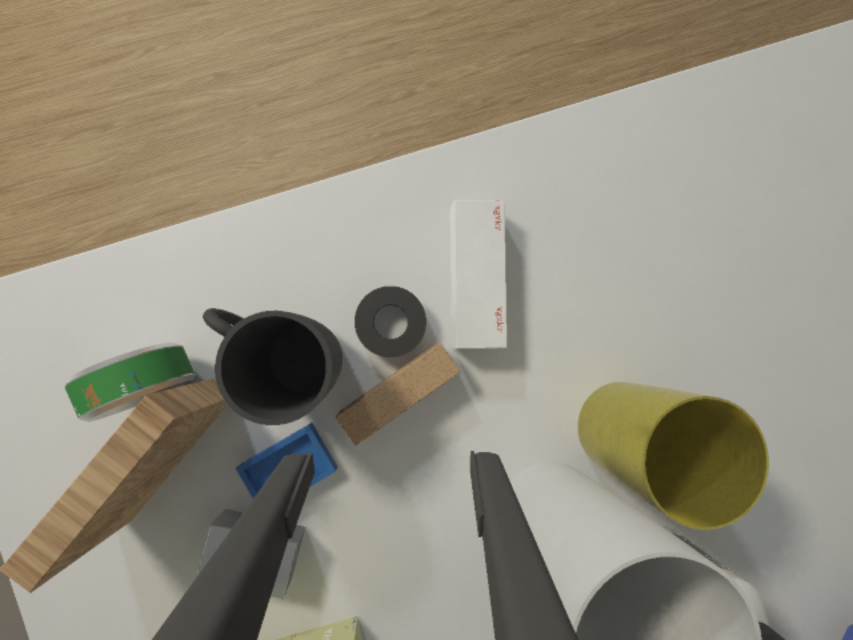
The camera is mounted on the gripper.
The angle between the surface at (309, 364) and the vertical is 90 deg.
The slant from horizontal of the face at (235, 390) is 89 deg.
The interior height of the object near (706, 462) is 113 millimeters.
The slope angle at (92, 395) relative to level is 10 deg.
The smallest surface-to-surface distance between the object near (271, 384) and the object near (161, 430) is 32 millimeters.
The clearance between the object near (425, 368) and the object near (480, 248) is 8 millimeters.
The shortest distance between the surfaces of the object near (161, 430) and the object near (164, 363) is 4 millimeters.
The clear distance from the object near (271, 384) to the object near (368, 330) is 17 millimeters.
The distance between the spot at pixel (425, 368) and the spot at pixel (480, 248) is 119 millimeters.
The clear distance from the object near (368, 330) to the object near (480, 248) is 25 millimeters.
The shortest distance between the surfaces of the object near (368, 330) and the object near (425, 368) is 9 millimeters.
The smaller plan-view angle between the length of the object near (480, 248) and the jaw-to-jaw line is 90 deg.
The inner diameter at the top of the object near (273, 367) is 72 millimeters.
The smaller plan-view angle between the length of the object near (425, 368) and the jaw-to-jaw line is 34 deg.
